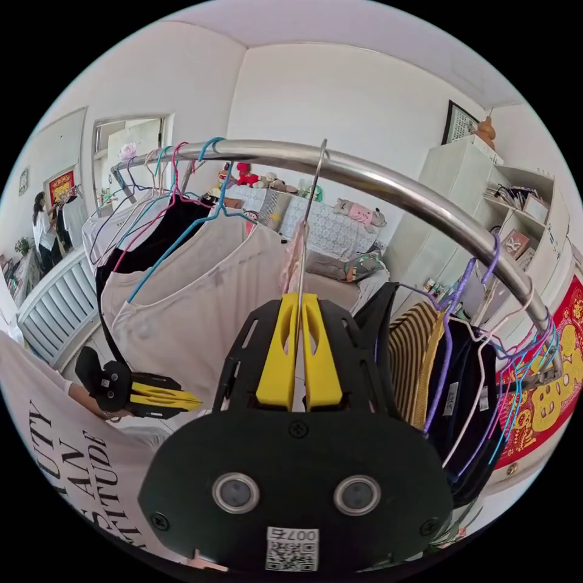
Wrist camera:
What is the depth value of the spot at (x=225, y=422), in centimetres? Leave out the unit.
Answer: 4.5
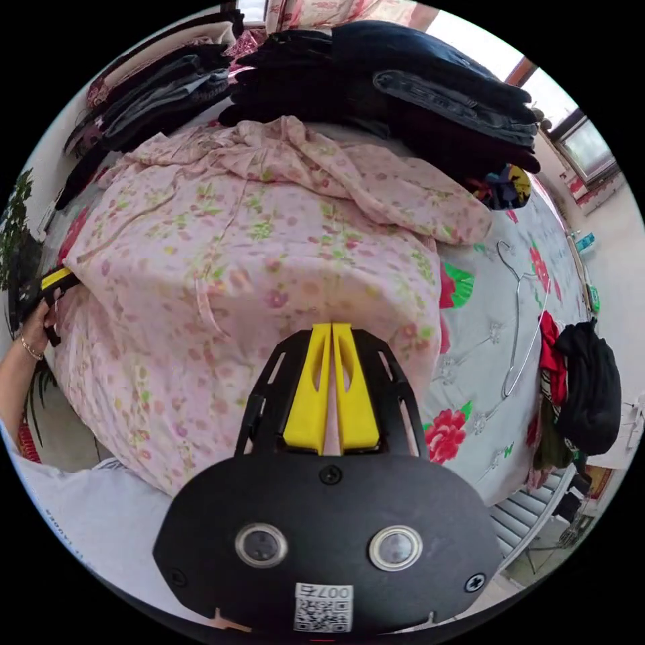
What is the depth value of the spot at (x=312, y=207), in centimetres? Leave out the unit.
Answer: 20.4
